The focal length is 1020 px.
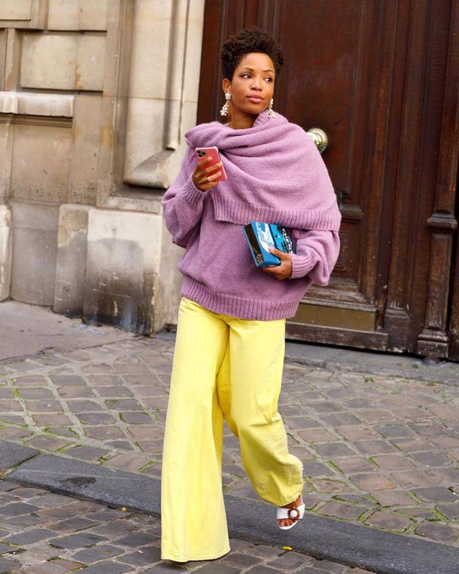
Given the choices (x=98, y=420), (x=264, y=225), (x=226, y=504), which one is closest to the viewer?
(x=264, y=225)

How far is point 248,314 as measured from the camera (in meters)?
3.60

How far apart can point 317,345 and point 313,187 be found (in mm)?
3632

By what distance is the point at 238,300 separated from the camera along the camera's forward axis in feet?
11.8

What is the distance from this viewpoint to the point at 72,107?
24.8 ft

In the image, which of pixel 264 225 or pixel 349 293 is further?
pixel 349 293

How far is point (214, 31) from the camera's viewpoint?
7.32 meters

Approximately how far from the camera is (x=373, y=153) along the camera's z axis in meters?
6.96

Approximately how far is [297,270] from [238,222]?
0.93ft

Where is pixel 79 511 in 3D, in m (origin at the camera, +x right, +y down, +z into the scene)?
(-0.61, 0.91, 4.12)

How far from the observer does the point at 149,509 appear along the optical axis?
4125 mm

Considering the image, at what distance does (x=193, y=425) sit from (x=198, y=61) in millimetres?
4298

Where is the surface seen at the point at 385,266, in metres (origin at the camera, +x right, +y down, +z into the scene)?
(1.07, -0.14, 7.00)

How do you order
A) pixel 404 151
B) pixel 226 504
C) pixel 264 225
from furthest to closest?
pixel 404 151, pixel 226 504, pixel 264 225

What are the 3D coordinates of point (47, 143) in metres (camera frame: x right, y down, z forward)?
(-1.39, -1.10, 7.78)

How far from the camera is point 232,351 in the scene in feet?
11.9

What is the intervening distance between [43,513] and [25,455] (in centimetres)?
66

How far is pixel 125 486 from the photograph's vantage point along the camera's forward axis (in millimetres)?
4352

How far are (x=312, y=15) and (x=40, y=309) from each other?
9.82 ft

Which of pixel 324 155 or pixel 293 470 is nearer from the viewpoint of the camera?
pixel 293 470

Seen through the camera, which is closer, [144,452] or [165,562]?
[165,562]

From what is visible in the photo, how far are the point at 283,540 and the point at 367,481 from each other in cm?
82

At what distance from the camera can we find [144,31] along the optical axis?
7.19 meters
